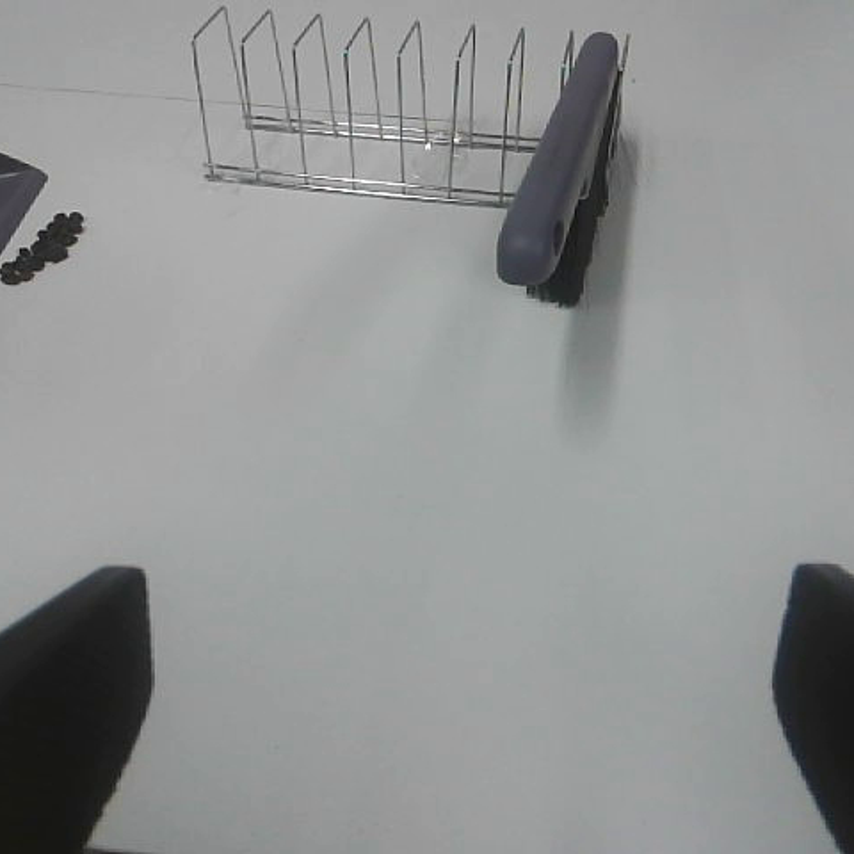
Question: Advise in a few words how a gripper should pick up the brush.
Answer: Grasp its handle, avoiding the bristles

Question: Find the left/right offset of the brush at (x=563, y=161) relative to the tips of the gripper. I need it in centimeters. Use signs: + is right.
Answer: 5.8

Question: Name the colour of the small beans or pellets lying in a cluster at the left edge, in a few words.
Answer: Dark brown or black

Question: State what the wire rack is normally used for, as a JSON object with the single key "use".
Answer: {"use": "holding plates or other flat items upright"}

